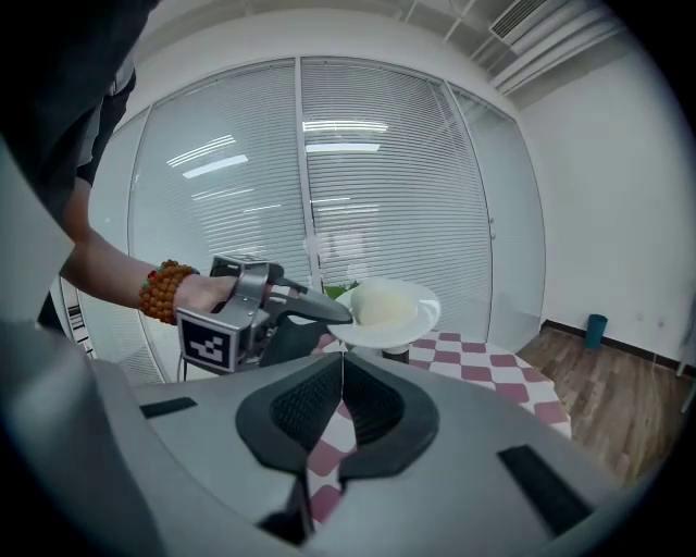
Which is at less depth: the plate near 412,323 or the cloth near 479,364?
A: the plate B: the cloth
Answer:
A
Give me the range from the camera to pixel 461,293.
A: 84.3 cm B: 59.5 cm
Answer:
A
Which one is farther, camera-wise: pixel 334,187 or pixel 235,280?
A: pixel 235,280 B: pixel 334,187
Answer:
B
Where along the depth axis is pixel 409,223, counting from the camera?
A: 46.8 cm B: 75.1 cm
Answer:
B
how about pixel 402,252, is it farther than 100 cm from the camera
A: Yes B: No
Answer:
B
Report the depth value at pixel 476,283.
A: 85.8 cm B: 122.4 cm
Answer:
A
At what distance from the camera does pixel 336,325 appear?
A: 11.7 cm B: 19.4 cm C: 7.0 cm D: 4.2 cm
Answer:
B
